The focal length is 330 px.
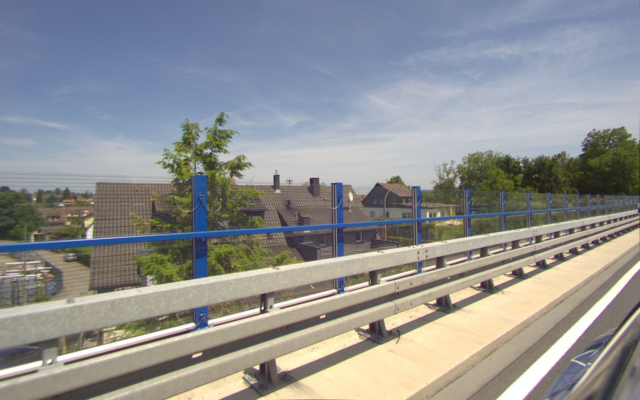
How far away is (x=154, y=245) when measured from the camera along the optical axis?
31.6 feet

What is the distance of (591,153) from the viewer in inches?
2096

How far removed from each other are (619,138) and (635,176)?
288 inches

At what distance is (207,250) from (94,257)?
14.0 m

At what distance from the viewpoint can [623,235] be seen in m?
12.4

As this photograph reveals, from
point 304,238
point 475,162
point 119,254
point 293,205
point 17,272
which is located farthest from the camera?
point 475,162

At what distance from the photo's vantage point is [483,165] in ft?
259

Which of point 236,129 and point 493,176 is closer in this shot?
point 236,129

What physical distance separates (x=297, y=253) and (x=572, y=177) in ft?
154

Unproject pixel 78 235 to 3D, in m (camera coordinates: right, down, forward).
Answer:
(-1.88, 0.30, 2.62)

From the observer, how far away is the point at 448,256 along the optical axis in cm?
3714

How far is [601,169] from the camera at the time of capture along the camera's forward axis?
49.6 m

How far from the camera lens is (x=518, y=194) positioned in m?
43.5

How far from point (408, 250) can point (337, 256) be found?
21926 millimetres

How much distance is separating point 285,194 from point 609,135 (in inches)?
2132

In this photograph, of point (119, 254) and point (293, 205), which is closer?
point (119, 254)

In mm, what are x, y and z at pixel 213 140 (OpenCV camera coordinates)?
(-2728, -1416, 8792)

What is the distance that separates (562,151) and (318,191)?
40602 mm

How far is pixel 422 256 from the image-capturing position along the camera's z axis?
39732mm

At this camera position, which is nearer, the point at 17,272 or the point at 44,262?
the point at 17,272

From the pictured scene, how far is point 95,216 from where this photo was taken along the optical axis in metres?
20.2

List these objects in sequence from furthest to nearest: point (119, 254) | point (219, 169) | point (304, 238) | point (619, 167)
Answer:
1. point (619, 167)
2. point (304, 238)
3. point (119, 254)
4. point (219, 169)

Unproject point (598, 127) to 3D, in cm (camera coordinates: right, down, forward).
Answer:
(4503, -1053, 5262)
